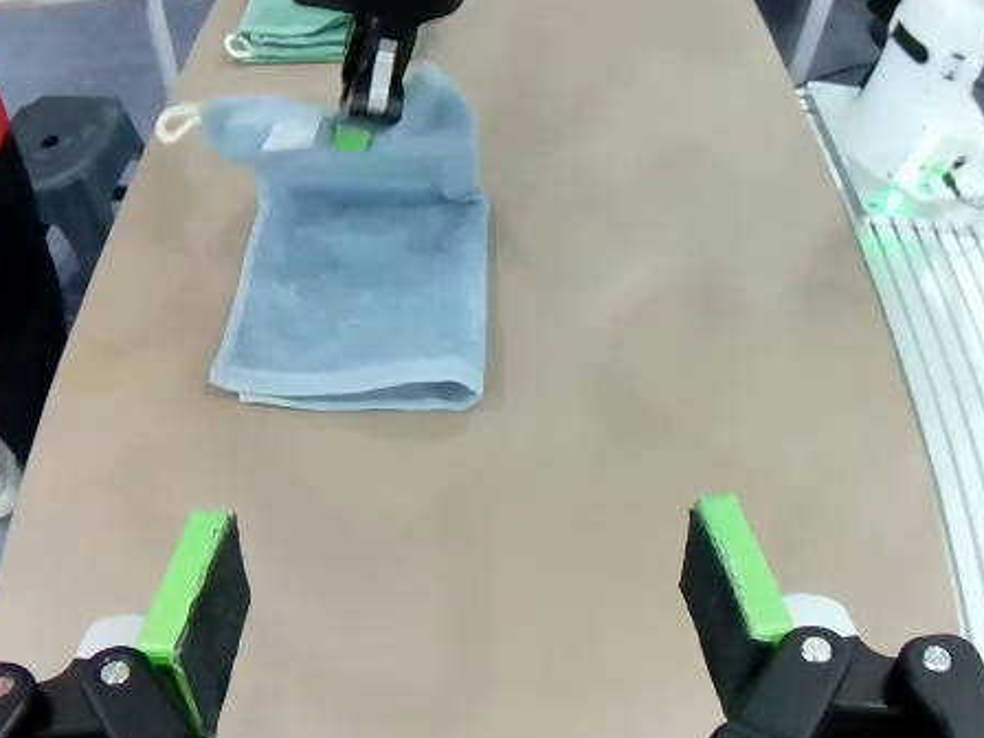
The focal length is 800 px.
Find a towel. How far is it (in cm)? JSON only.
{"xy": [361, 297], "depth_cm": 54.9}
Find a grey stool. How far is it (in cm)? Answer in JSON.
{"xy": [77, 143], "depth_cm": 132.8}
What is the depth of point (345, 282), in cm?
55.8
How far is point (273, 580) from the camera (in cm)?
42.5
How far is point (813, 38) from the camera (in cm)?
213.7
